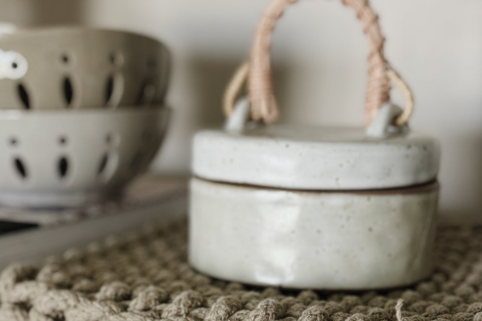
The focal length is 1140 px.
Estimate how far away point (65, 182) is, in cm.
65.3
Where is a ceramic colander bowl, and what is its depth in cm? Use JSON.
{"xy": [53, 71], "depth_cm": 62.5}
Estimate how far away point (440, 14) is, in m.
0.720
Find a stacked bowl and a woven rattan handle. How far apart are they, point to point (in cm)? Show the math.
Stacked bowl: pixel (46, 107), depth ≈ 63.1 cm
Woven rattan handle: pixel (263, 66), depth ≈ 58.5 cm
Gap across the image ≈ 11.8 cm
Depth gap = 63.1 - 58.5 = 4.6 cm
Total distance = √(gap across the image² + depth gap²) = √(11.8² + 4.6²) = 12.7 cm
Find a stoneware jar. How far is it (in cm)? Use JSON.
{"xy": [313, 180], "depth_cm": 51.9}
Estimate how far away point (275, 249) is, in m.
0.532
